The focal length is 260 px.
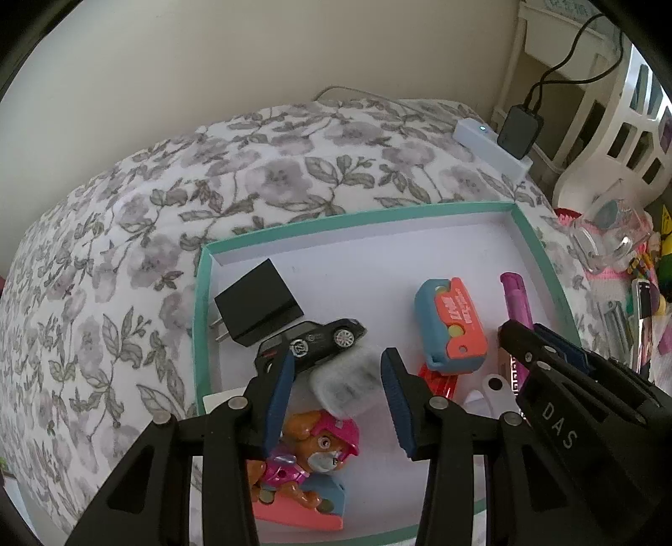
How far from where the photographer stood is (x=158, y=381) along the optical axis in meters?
0.172

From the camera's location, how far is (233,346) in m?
0.182

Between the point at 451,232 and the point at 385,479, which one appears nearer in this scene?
the point at 385,479

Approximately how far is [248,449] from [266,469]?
6.6cm

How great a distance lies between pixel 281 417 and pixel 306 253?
0.150m

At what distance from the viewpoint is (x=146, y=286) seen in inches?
8.32

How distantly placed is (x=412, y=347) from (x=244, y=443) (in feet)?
0.464

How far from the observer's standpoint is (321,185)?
0.827 ft

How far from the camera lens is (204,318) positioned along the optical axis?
0.569 ft

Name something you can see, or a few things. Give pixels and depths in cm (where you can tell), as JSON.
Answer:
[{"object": "teal-rimmed white tray", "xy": [202, 294], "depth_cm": 17.7}, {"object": "black toy car", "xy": [311, 340], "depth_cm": 14.6}, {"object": "black plug adapter", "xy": [256, 307], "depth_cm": 16.5}, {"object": "white charger cube", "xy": [345, 382]}, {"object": "white tag", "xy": [496, 391], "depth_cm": 12.1}]

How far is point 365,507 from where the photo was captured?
0.128 metres

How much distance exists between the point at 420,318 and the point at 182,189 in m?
0.305

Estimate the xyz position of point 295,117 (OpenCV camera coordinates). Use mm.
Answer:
(-58, -255, 321)

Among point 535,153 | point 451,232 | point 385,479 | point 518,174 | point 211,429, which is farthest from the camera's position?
point 535,153

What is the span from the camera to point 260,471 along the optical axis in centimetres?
10.5

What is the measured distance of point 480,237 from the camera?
21.6 cm

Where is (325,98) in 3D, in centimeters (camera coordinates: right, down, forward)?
(-1.6, -33.6, 36.4)

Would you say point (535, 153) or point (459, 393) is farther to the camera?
point (535, 153)
